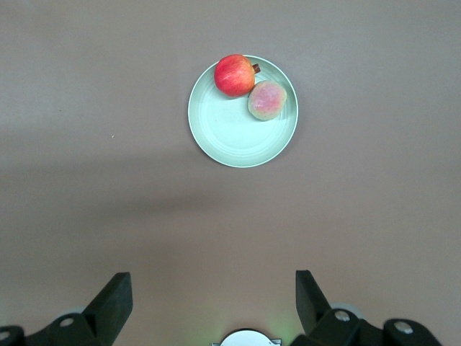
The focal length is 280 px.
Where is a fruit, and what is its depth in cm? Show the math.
Pixel: (234, 72)
Opposite edges: (217, 65), (253, 86)
Size in pixels = sqrt((253 - 217)^2 + (86 - 65)^2) = 42 px
Physical size: about 7.7 cm
Distance from the camera = focal length * physical size / size in pixels = 280 * 7.7 / 42 = 51.3 cm
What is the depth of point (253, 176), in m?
0.619
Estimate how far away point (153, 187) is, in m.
0.628
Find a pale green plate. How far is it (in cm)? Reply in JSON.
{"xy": [233, 137], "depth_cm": 59.6}
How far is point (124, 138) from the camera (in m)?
0.604
